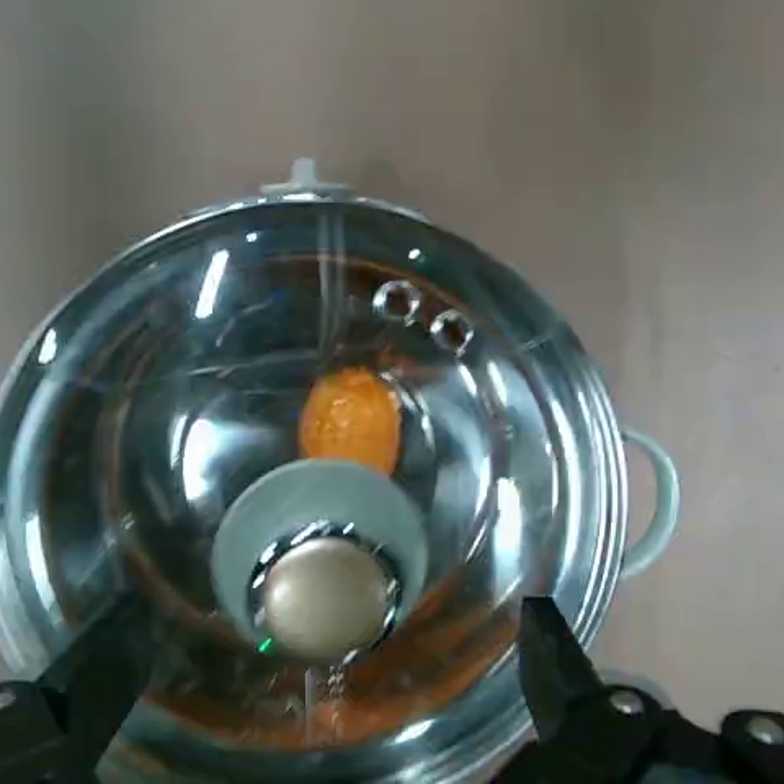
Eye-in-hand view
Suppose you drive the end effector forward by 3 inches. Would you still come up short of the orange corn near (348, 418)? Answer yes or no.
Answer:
Yes.
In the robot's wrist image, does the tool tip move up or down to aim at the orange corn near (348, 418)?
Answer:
up
